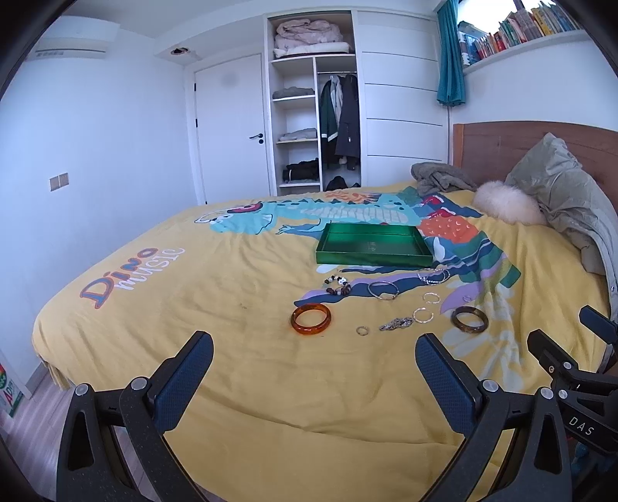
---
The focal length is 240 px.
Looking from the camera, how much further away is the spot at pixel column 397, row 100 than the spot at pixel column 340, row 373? approx. 1.119 metres
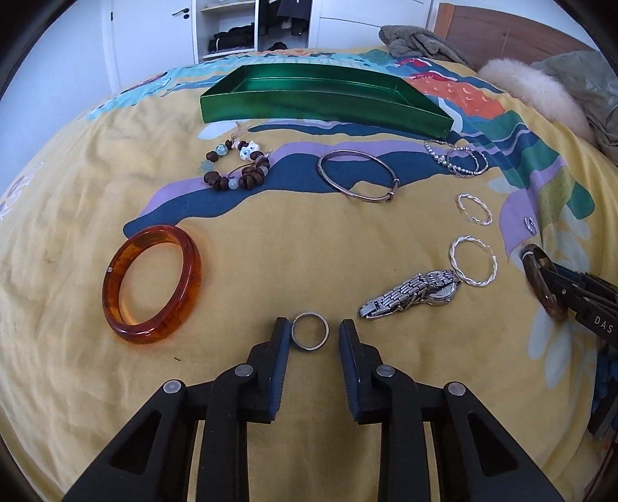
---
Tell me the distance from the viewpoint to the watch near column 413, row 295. approx. 0.122 metres
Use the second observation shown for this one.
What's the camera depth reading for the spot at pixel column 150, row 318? approx. 0.105 metres
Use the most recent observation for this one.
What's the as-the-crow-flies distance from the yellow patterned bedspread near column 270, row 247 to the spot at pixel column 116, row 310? approx. 0.106 metres
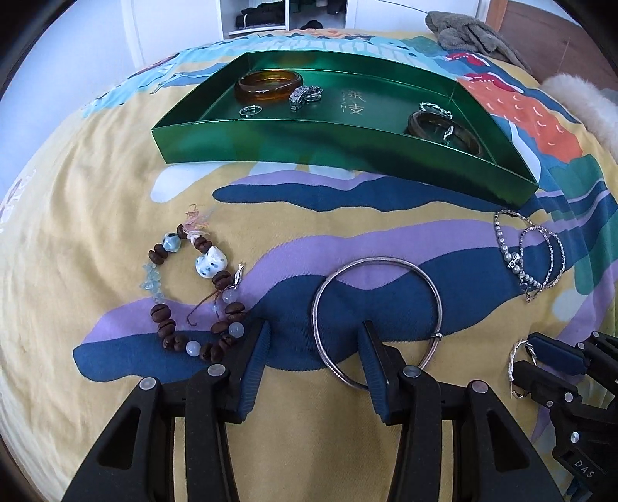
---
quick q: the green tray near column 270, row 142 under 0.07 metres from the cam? no
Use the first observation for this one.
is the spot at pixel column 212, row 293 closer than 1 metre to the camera yes
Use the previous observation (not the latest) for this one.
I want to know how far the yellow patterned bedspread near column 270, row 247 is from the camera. approx. 0.134 metres
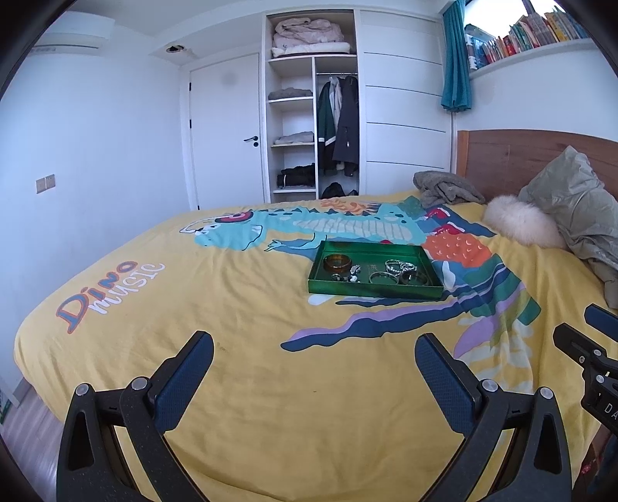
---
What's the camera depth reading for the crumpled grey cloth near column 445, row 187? approx. 0.899 metres
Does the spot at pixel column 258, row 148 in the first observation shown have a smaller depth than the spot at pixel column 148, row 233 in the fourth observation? no
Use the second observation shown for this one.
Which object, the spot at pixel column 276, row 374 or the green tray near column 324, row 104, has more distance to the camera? the green tray near column 324, row 104
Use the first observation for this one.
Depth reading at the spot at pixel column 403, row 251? approx. 0.650 metres
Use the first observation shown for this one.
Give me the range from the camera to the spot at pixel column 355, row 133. approx. 1.645 metres
